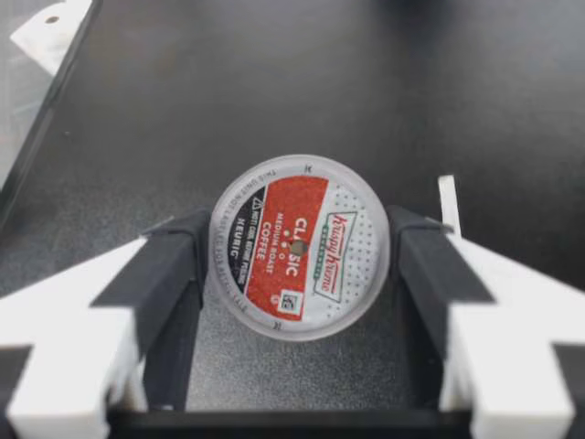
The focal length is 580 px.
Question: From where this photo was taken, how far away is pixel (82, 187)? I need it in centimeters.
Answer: Looks like 40.7 cm.

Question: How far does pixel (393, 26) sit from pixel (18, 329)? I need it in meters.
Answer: About 0.433 m, straight-line.

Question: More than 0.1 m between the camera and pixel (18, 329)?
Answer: No

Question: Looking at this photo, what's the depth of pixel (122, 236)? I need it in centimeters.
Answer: Its depth is about 37.2 cm.

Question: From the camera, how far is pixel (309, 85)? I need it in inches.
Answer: It's about 16.8 in away.

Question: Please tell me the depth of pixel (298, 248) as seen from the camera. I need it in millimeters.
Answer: I'd estimate 120 mm.

